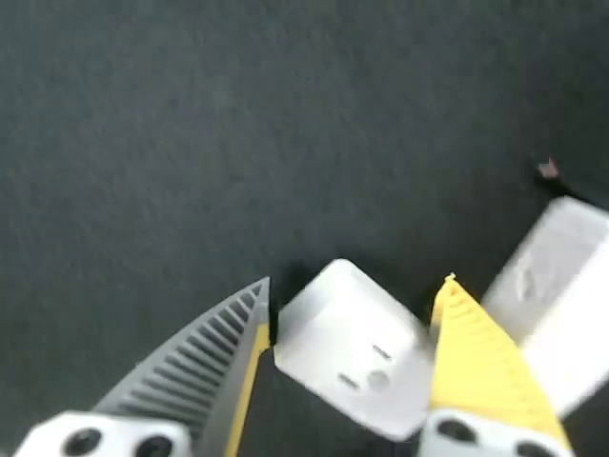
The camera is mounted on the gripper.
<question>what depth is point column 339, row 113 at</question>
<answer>about 119mm</answer>
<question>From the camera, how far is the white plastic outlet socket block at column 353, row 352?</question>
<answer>about 130mm</answer>
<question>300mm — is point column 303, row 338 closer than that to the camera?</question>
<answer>yes</answer>
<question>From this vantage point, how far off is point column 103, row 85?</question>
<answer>about 118mm</answer>
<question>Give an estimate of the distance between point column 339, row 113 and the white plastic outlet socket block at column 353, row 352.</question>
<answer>about 70mm</answer>
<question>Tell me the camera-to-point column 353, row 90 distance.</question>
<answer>about 117mm</answer>
